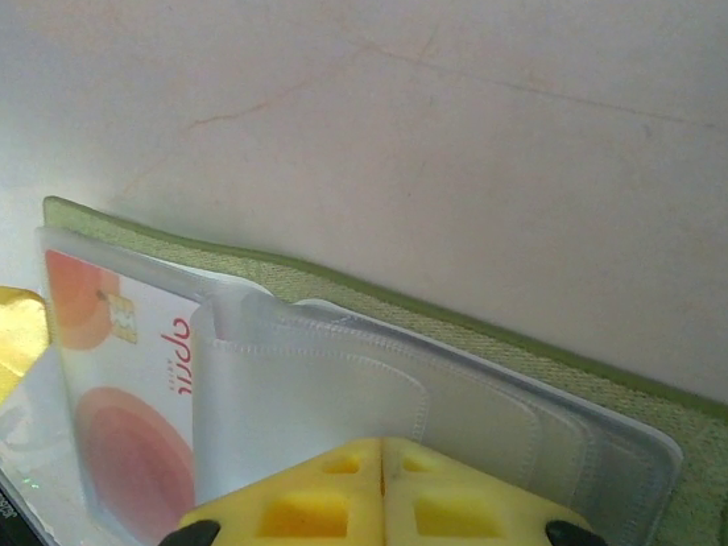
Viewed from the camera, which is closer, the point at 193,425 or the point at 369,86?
the point at 369,86

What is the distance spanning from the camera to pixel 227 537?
61 millimetres

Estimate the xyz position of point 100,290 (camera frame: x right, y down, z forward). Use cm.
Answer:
(-6.1, 0.4, 12.2)

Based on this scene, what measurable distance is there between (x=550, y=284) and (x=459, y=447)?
0.03m

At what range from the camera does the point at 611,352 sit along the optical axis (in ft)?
0.23

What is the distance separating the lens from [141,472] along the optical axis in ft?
0.45

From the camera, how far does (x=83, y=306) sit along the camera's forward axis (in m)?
0.13

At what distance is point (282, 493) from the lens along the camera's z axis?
0.234ft

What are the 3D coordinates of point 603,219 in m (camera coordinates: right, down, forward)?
(0.031, -0.007, 0.066)

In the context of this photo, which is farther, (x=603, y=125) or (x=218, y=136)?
(x=218, y=136)

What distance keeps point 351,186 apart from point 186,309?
44mm

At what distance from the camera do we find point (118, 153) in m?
0.14

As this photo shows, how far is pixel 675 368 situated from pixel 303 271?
0.210 ft

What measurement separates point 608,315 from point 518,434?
2.4 cm

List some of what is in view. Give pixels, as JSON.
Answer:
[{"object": "empty clear sleeve", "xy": [352, 384]}]

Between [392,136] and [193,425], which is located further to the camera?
[193,425]

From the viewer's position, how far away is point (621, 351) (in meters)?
0.07

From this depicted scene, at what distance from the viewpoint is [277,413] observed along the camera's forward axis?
0.11 meters
